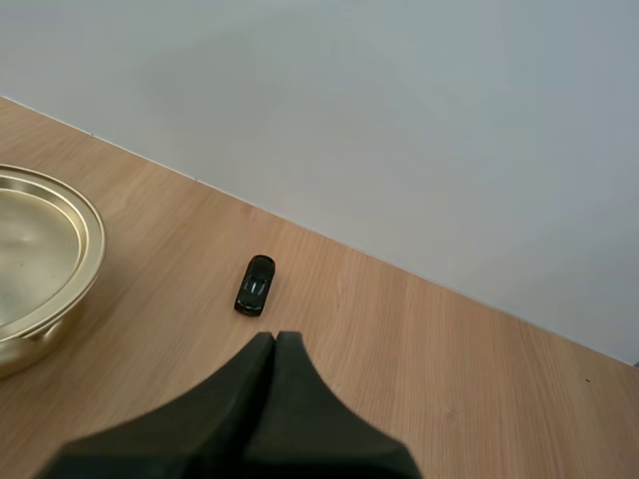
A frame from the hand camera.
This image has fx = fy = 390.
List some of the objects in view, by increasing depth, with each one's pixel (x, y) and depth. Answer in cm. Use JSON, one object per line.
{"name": "gold metal bowl", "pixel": [53, 240], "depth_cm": 27.8}
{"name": "black toy car", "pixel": [255, 287], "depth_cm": 37.2}

